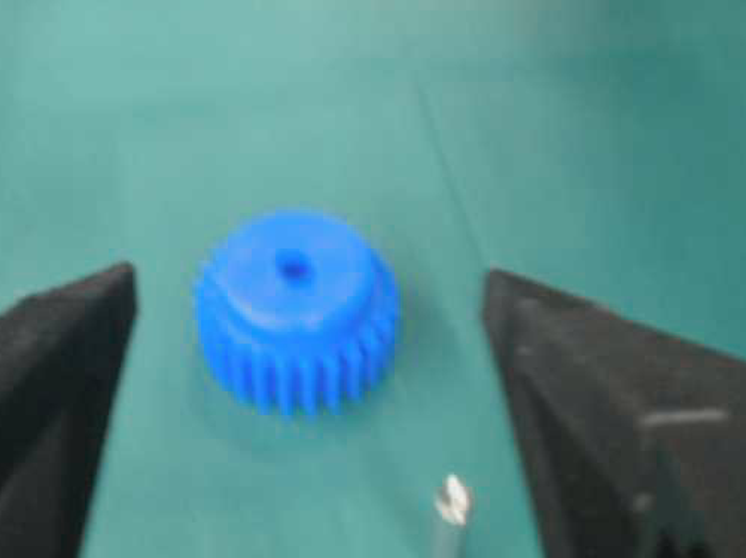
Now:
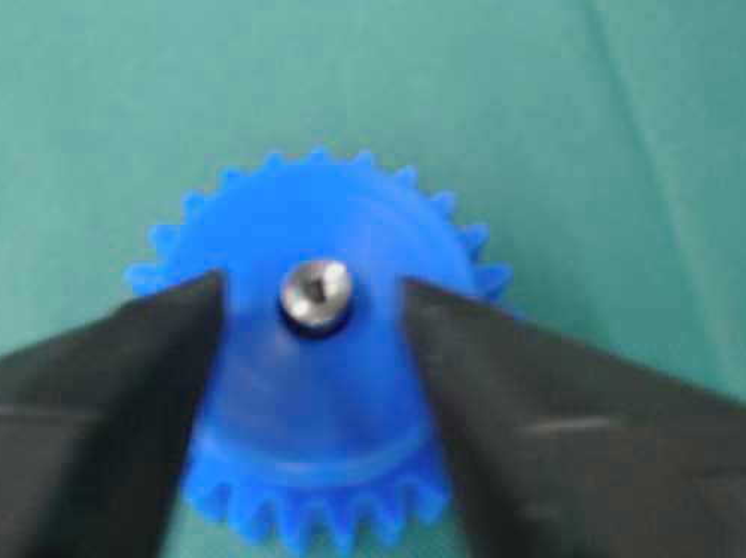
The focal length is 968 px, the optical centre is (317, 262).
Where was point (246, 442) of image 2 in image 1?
[264, 319]
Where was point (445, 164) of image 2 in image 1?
[370, 245]
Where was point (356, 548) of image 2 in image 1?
[317, 416]
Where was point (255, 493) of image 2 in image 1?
[266, 355]
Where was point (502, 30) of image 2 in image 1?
[403, 185]
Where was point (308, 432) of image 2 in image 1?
[293, 315]
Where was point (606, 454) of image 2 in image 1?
on the gripper
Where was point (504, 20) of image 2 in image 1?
[404, 180]
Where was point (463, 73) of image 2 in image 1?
[381, 204]
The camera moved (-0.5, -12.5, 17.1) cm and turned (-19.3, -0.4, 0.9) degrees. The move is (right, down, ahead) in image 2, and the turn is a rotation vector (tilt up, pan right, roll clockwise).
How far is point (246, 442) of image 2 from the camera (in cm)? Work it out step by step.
Same point in image 1: (264, 319)
Lens distortion: small
Corrected for the turn = (264, 319) rotated by (19.3, 0.4, -0.9) degrees = (267, -13)
Shift in y = -13 - 442 = -455 px
Pixels from centre = -13 - 262 = -275 px
Depth = (focal length * move down - pixels from centre * move ahead) / shift = (968 * (-12.5) - (-275) * 17.1) / (-455) = (-12100 - (-4702.5)) / (-455) = -7397.5 / (-455) = 16.3 cm
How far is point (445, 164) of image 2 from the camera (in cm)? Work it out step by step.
Same point in image 1: (370, 245)
Lens distortion: small
Corrected for the turn = (370, 245) rotated by (19.3, 0.4, -0.9) degrees = (378, -97)
Shift in y = -97 - 164 = -261 px
Pixels from centre = -97 - 262 = -359 px
Depth = (focal length * move down - pixels from centre * move ahead) / shift = (968 * (-12.5) - (-359) * 17.1) / (-261) = (-12100 - (-6138.9)) / (-261) = -5961.1 / (-261) = 22.8 cm
